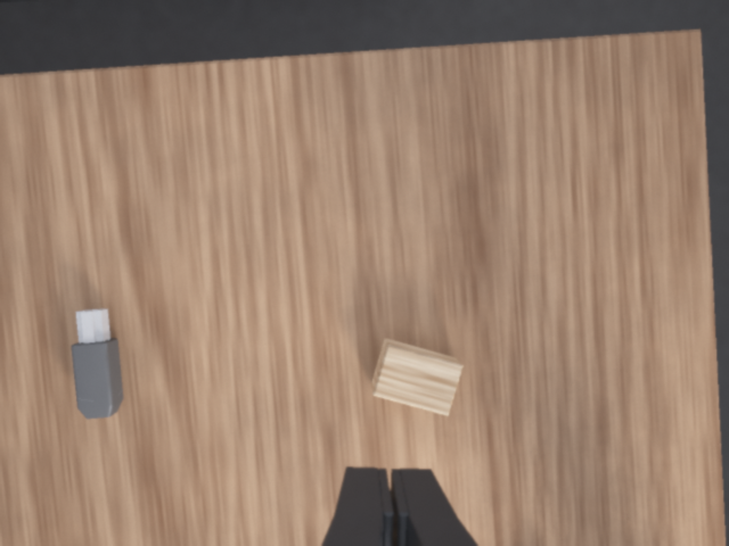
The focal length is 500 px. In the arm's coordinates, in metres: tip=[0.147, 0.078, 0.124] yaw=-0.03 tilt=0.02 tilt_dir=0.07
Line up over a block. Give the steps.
Block: pixel (416, 377)
Where the gripper would land: (364, 367)
Offset right in the picture ≈ 0.023 m
Offset up in the picture ≈ 0.001 m
Picture right, in the arm's axes = (cos(yaw), sin(yaw)) = (cos(-0.03), sin(-0.03)) = (1.000, -0.030)
Picture up, in the arm's axes = (-sin(yaw), cos(yaw)) = (0.030, 1.000)
Move = offset right × picture right + offset up × picture up = 0.023 × (1.000, -0.030) + 0.001 × (0.030, 1.000) = (0.023, 0.000) m
Goal = tip + move = (0.147, 0.078) + (0.023, 0.000) = (0.170, 0.078) m
Distance to move = √(0.023² + 0.000²) = 0.023 m
Lined up before moving (within 0.02 m)? 0.023 ≥ 0.02, so no
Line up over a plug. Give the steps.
Plug: pixel (96, 366)
Where the gripper would land: (364, 367)
Offset right in the picture ≈ -0.127 m
Offset up in the picture ≈ 0.000 m
Picture right, in the arm's axes = (cos(yaw), sin(yaw)) = (cos(-0.03), sin(-0.03)) = (1.000, -0.030)
Picture up, in the arm's axes = (-sin(yaw), cos(yaw)) = (0.030, 1.000)
Move = offset right × picture right + offset up × picture up = -0.127 × (1.000, -0.030) + 0.000 × (0.030, 1.000) = (-0.127, 0.004) m
Goal = tip + move = (0.147, 0.078) + (-0.127, 0.004) = (0.020, 0.082) m
Distance to move = √((-0.127)² + 0.004²) = 0.127 m
Lined up before moving (within 0.02 m)? 0.127 ≥ 0.02, so no
